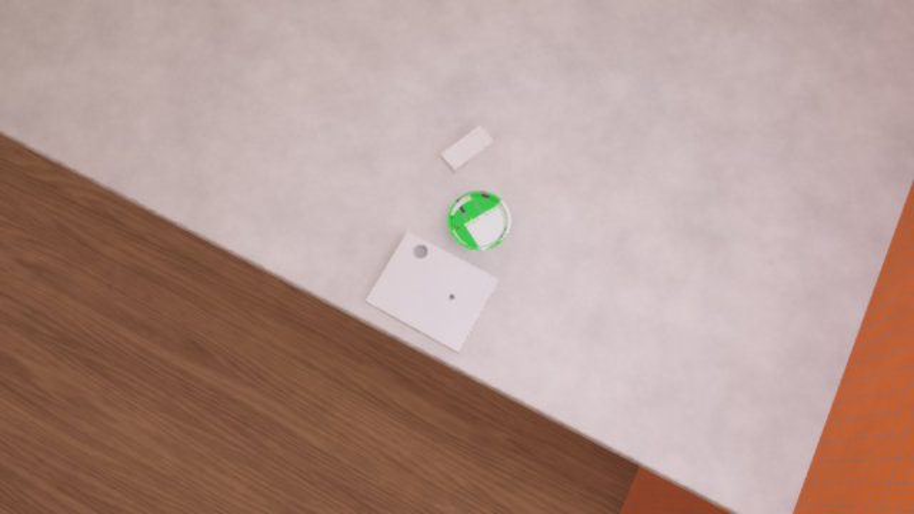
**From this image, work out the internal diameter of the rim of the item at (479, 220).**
around 73 millimetres

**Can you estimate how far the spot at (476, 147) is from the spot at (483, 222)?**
around 99 millimetres

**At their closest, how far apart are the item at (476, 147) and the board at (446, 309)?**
around 102 millimetres

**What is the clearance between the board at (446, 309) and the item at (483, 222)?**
around 17 millimetres

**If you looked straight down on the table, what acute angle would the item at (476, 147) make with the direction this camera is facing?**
around 51°

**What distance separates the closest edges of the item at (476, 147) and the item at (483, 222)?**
around 34 millimetres

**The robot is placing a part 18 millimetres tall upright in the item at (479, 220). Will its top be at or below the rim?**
no

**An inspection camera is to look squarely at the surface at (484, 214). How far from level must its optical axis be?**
around 90°

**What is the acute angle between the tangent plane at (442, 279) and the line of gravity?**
around 90°

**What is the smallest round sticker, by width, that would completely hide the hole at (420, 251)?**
around 19 millimetres

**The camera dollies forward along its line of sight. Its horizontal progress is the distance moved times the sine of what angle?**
around 17°

